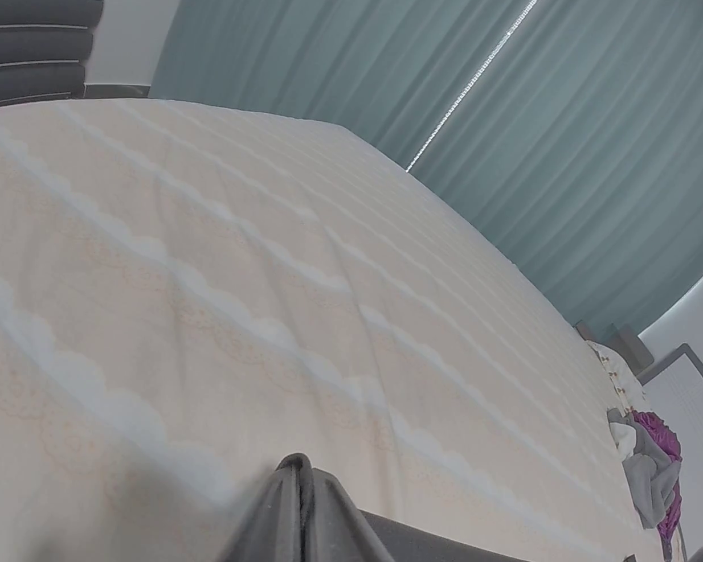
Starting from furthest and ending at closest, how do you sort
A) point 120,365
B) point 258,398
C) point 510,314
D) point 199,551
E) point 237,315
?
point 510,314 > point 237,315 > point 258,398 > point 120,365 > point 199,551

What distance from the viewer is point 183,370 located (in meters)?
0.103

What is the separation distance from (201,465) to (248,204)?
0.202 meters

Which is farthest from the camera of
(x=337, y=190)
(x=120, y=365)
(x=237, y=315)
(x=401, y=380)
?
(x=337, y=190)

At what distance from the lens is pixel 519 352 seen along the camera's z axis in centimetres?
38.1

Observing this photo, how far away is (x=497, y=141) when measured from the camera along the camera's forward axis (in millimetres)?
1277

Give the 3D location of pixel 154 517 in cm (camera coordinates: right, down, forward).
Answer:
(-5.9, 7.2, 5.9)

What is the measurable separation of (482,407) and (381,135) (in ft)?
4.610

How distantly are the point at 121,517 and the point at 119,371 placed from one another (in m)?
0.053

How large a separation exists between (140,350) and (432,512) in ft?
0.516

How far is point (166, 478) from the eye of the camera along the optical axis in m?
0.071

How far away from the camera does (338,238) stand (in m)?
0.279

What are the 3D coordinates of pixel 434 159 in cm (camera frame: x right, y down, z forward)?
(40.0, -57.8, 137.0)

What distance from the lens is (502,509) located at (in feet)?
0.485

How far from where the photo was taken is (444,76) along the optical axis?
1214 millimetres

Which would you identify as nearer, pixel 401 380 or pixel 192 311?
pixel 192 311

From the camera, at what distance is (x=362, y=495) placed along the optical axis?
0.352ft

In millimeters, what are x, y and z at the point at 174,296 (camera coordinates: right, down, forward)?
(-85, 6, 127)

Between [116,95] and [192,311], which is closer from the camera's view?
[192,311]

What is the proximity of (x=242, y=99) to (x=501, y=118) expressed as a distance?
129.3 cm

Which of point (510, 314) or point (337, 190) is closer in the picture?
point (337, 190)

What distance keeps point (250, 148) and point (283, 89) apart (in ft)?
4.357

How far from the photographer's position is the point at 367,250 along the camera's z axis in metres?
0.298
